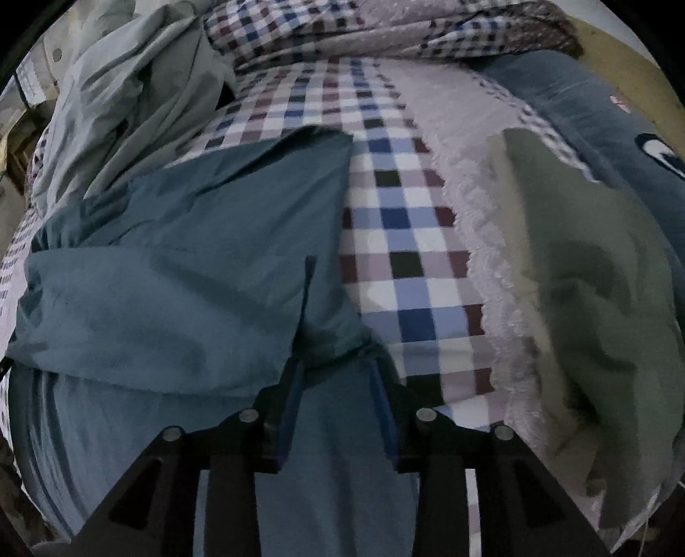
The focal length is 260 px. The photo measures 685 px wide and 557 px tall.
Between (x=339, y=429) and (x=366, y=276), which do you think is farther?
(x=366, y=276)

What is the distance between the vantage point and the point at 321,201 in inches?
7.93

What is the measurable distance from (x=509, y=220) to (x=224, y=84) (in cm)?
43.1

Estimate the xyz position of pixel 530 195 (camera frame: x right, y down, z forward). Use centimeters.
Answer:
(16.0, -8.5, 16.4)

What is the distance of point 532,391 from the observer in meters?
0.134

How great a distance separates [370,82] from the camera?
32.7cm

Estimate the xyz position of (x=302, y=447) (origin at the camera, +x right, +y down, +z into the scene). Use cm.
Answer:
(-2.0, 8.6, 13.3)

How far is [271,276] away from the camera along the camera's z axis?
176 millimetres

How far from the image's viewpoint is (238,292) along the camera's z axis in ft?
0.561

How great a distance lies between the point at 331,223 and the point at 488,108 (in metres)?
0.388

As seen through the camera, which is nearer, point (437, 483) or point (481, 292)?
point (437, 483)

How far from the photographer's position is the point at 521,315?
0.165m

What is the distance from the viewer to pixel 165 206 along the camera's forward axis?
212mm

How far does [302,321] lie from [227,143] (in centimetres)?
25.0

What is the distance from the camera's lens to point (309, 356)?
0.150 meters

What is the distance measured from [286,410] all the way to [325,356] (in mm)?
68

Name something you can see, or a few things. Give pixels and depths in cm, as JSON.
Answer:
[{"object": "garment", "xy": [180, 274], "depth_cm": 17.9}]

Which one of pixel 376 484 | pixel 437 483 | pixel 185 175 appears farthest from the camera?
pixel 185 175
